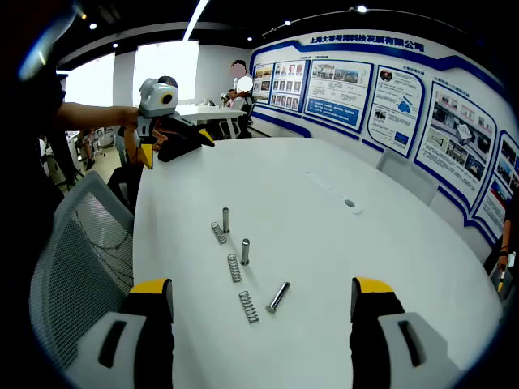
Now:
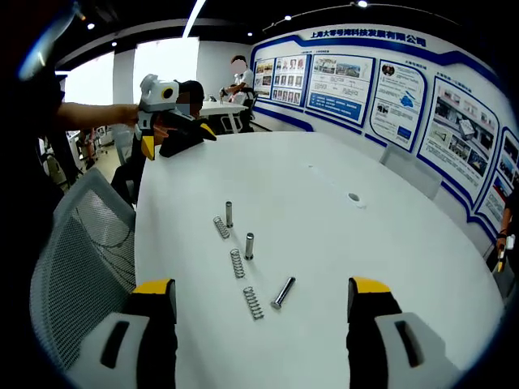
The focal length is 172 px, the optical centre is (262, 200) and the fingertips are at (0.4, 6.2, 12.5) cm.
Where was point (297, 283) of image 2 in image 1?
[292, 288]
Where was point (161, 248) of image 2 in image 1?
[159, 251]
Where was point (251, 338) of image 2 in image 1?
[248, 341]
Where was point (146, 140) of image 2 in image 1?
[144, 148]
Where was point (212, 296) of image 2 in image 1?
[209, 299]
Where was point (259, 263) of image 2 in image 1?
[254, 268]
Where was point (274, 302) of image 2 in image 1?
[269, 306]
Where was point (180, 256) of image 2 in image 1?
[178, 260]
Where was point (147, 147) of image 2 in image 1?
[145, 155]
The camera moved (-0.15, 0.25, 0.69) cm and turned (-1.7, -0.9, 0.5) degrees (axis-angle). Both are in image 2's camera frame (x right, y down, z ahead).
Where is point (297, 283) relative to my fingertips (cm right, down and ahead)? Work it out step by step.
In image 1: (292, 288)
Lens distortion: small
Without the rotation = (292, 288) rotated by (1.7, 0.9, -0.5) degrees = (295, 282)
Disparity in x = 295 - 297 = -2 px, too small to triangulate
Depth by eye: about 25.4 cm
Right of the camera: about 5.8 cm
Down from the camera: about 13.7 cm
Offset = (right, down, depth) - fingertips = (5.8, 13.7, 25.4) - (0.4, 6.2, 12.5) = (5.4, 7.5, 12.9) cm
Is that point where the fingertips would close? no
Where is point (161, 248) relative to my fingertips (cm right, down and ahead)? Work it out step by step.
In image 1: (159, 251)
Lens distortion: too large to triangulate
Depth by eye: about 27.5 cm
Right of the camera: about -19.0 cm
Down from the camera: about 9.0 cm
Offset = (right, down, depth) - fingertips = (-19.0, 9.0, 27.5) - (0.4, 6.2, 12.5) = (-19.4, 2.8, 15.0) cm
Is that point where the fingertips would close? no
